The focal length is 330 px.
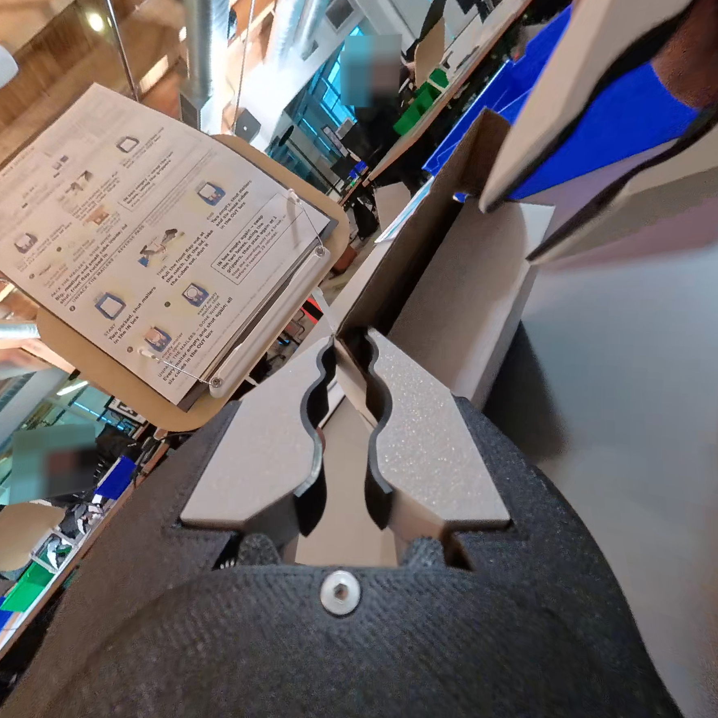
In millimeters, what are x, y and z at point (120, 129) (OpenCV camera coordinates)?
(-323, -307, 436)

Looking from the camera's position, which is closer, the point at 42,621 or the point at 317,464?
the point at 317,464

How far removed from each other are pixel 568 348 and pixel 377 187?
2.992 meters

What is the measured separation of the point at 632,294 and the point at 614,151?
0.610ft

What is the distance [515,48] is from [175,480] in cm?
347.2

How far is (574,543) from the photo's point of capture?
0.061 metres

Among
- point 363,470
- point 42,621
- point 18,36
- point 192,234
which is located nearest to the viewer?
point 363,470

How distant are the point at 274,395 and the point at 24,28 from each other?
13.032ft

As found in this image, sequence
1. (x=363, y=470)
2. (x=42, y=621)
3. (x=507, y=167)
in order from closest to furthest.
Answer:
1. (x=507, y=167)
2. (x=363, y=470)
3. (x=42, y=621)

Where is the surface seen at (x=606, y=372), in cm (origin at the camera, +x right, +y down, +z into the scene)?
(14.4, 0.8, 19.8)

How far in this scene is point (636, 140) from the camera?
30.1 centimetres

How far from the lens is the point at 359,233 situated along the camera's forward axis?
16.289ft

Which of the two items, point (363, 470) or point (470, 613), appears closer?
point (470, 613)

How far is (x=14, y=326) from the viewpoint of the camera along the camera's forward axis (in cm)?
407.3

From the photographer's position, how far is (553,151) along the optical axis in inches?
3.61

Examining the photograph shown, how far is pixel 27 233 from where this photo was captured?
1.269 ft

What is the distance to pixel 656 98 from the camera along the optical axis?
0.268m

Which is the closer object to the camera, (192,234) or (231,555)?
(231,555)

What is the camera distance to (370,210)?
4.826m

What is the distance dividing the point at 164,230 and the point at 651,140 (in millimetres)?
487

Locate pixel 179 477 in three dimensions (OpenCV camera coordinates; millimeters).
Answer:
(-40, 26, 70)

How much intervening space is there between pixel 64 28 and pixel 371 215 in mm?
3507

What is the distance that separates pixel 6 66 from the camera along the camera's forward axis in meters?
2.280
